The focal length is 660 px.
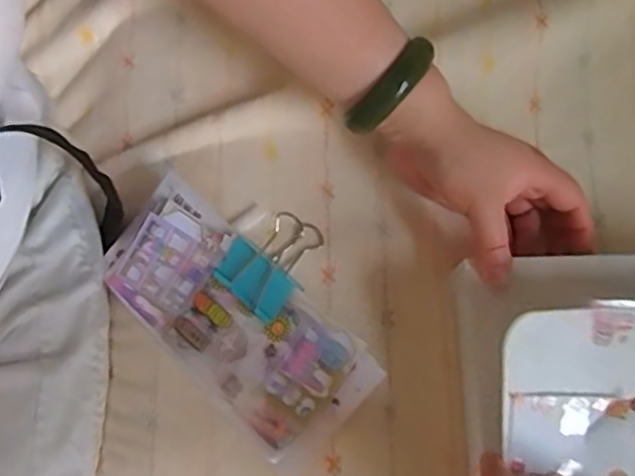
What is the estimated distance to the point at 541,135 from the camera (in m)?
0.478

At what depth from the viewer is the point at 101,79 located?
506 mm

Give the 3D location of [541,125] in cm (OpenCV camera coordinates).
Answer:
(16.2, -8.2, 47.9)

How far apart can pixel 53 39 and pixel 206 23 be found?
0.384 feet

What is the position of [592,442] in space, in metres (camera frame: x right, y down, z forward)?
(0.157, 0.117, 0.376)

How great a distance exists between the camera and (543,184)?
424 mm

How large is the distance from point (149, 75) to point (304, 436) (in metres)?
0.284

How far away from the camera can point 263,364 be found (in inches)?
16.66

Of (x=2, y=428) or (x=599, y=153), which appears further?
(x=599, y=153)

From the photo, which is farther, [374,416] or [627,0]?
[627,0]

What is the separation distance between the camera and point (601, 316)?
379 mm

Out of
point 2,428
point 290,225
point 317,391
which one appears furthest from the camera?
point 290,225

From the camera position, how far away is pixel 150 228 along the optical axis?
0.450 m

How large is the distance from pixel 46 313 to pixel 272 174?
0.175 meters

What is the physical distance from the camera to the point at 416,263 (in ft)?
1.486

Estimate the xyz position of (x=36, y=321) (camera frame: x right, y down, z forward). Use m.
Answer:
(-0.167, 0.050, 0.393)

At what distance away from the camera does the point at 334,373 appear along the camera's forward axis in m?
0.413

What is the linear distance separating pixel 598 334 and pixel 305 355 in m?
0.175

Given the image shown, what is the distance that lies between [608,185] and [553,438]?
197 millimetres

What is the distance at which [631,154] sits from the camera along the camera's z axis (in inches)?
18.77

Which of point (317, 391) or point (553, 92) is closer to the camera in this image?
point (317, 391)

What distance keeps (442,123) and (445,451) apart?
0.674 feet

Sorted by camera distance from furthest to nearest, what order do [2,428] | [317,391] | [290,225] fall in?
[290,225] → [317,391] → [2,428]
